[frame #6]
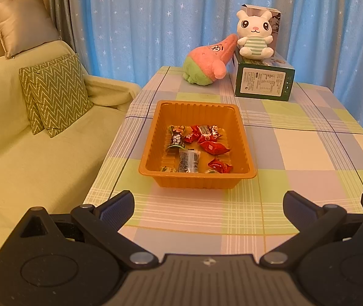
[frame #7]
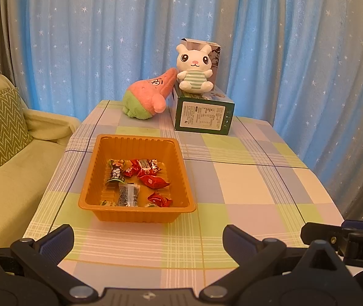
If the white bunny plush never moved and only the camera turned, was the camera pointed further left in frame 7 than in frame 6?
no
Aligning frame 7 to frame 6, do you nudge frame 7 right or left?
right
